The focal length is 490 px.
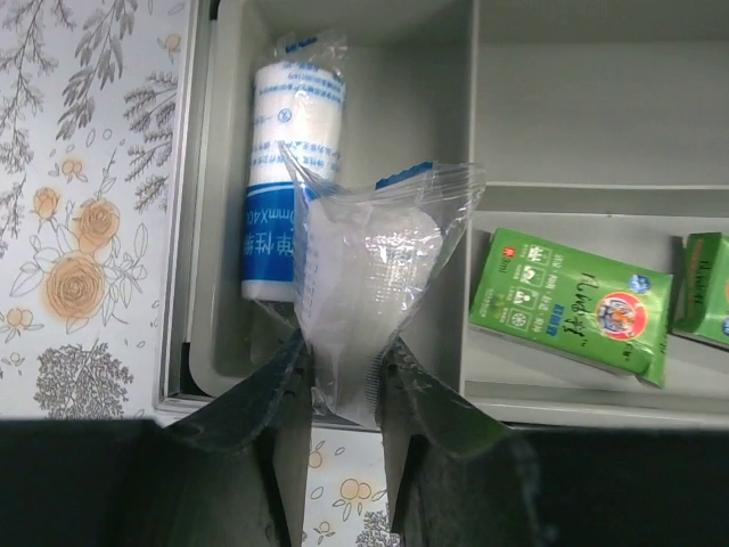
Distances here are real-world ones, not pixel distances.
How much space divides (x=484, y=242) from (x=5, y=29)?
34.4 centimetres

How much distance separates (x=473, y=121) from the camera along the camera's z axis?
0.507ft

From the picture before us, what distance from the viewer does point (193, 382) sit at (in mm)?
158

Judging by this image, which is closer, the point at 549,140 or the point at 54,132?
the point at 549,140

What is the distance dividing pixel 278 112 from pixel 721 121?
0.158 m

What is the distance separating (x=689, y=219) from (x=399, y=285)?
125 millimetres

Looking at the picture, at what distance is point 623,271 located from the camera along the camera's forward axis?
6.23 inches

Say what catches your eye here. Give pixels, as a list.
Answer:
- roll (284, 171)
- clear bag (368, 262)

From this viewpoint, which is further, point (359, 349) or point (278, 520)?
point (359, 349)

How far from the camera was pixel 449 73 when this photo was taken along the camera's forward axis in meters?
0.189

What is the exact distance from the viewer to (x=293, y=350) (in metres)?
0.122

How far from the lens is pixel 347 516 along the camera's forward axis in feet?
0.848

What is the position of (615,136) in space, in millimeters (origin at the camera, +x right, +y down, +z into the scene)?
(92, -50, 181)

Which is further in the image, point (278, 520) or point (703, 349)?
point (703, 349)

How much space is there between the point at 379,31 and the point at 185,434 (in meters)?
0.163

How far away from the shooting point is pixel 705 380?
169 millimetres

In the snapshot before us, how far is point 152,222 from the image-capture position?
0.944 feet

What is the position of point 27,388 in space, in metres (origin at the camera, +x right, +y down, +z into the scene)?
(-0.203, 0.069, 0.287)
